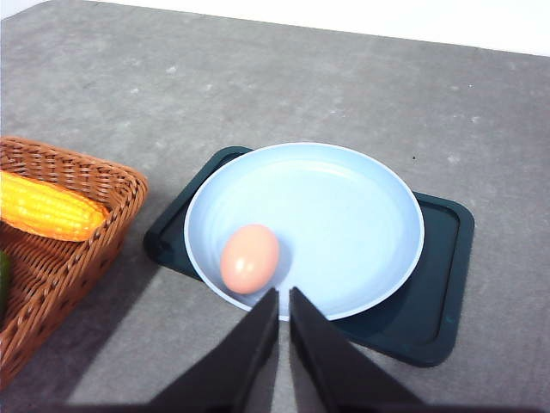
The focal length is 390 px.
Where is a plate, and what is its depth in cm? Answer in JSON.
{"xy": [342, 215], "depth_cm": 35.9}
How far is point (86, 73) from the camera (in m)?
0.589
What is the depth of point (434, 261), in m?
0.327
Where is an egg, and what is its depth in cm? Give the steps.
Location: (249, 260)
Endpoints: (233, 291), (265, 226)
Size in pixels = sqrt((265 - 233)**2 + (291 - 226)**2) = 72 px
Real size ~ 5.5 cm
Distance from the camera = focal length * real size / size in pixels = 390 * 5.5 / 72 = 29.8 cm
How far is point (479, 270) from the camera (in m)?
0.324
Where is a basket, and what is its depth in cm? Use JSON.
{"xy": [39, 261], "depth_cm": 33.7}
